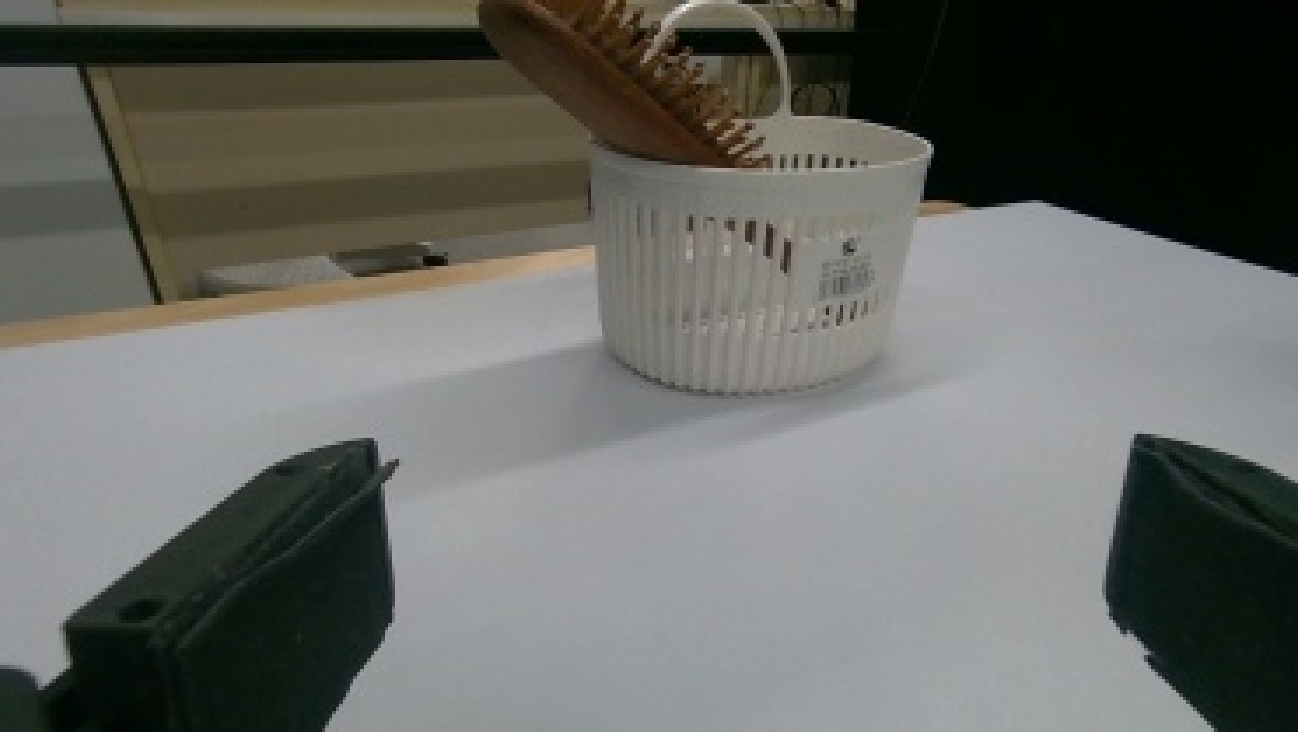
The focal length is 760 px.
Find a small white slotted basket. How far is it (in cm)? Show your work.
Location: (750, 253)
Opposite edges: (592, 168), (906, 241)
Apparent size = sqrt((906 - 592)**2 + (241 - 168)**2) = 322 px
Real size ~ 14.0 cm
Depth = focal length * real size / apparent size = 760 * 14.0 / 322 = 33.0 cm
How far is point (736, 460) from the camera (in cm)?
30.0
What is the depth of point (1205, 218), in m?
1.276
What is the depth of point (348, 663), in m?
0.082
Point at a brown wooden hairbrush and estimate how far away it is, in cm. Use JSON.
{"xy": [617, 71], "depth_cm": 26.2}
